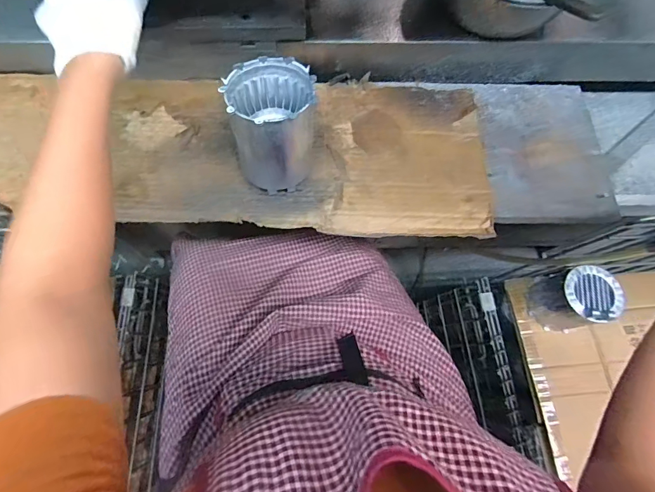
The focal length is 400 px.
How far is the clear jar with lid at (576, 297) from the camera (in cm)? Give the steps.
Edge pixels: (526, 306), (623, 289)
Real size ≈ 16.2 cm
Size in pixels = sqrt((623 - 526)^2 + (306 - 289)^2) = 98 px
Depth = focal length * real size / size in pixels = 400 * 16.2 / 98 = 66.1 cm
